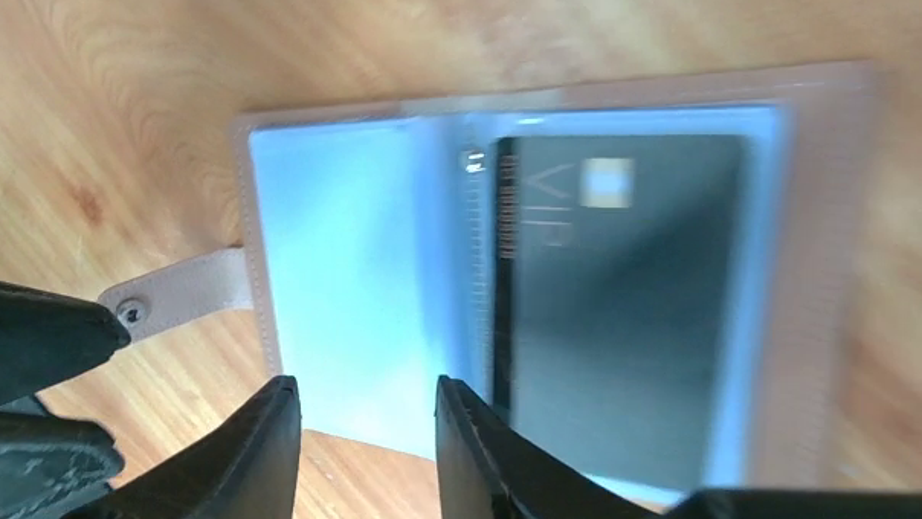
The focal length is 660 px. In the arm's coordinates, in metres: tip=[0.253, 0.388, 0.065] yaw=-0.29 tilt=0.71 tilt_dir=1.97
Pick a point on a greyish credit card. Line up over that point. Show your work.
Greyish credit card: at (617, 209)
Going straight down, the gripper lands at: (420, 331)
Gap right in the picture ~ 0.049 m
Gap up in the picture ~ 0.039 m
Picture right, in the arm's axes = (cos(yaw), sin(yaw)) = (cos(-0.29), sin(-0.29)) = (0.958, -0.286)
Picture up, in the arm's axes = (-sin(yaw), cos(yaw)) = (0.286, 0.958)
Move = gap right * picture right + gap up * picture up = 0.049 * (0.958, -0.286) + 0.039 * (0.286, 0.958) = (0.058, 0.023) m
Goal = tip + move = (0.253, 0.388) + (0.058, 0.023) = (0.311, 0.411) m
Distance to move = sqrt(0.058**2 + 0.023**2) = 0.062 m
Lined up already (within 0.02 m)? 0.062 >= 0.02, so no
